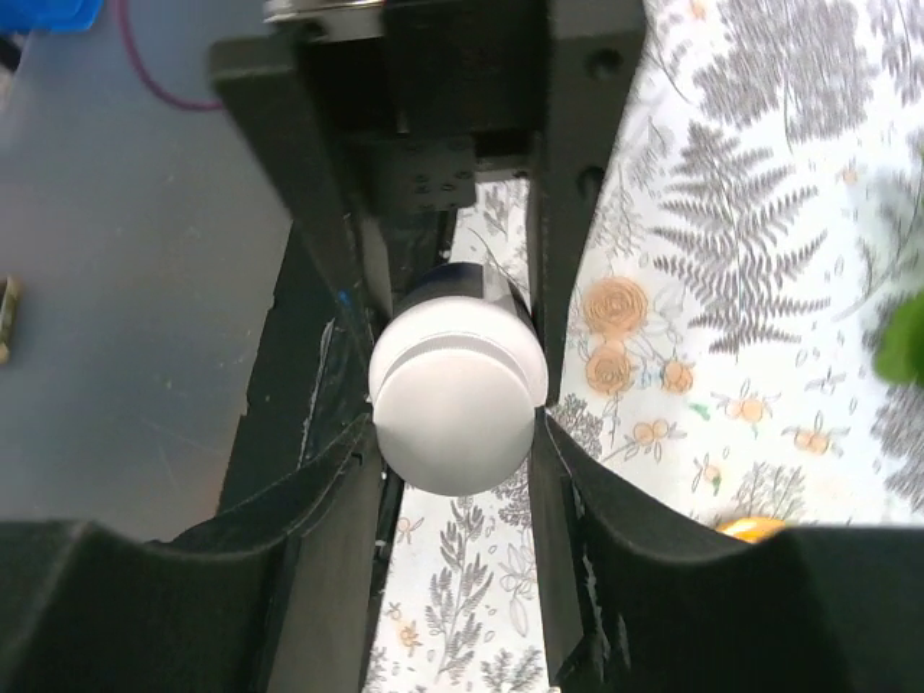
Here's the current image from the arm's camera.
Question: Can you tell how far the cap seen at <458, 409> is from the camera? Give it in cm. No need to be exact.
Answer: Around 13 centimetres.

